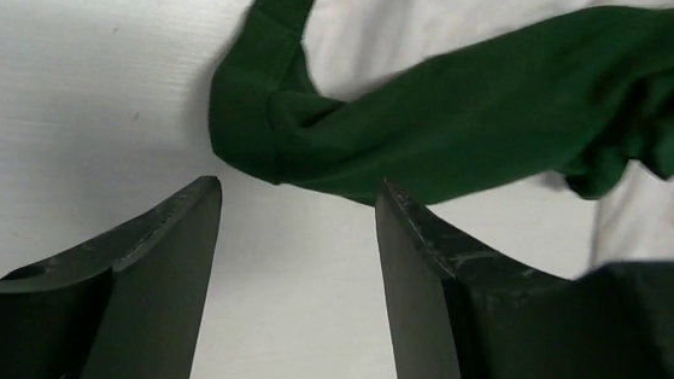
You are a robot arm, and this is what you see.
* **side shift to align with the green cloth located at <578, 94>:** Right 13.1 centimeters
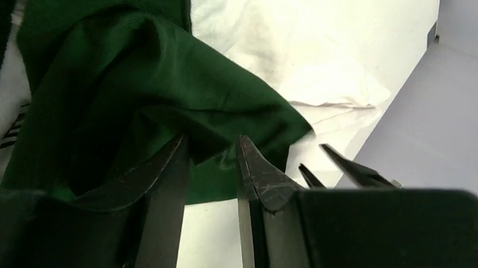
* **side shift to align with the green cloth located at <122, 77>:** Left 3.7 centimeters
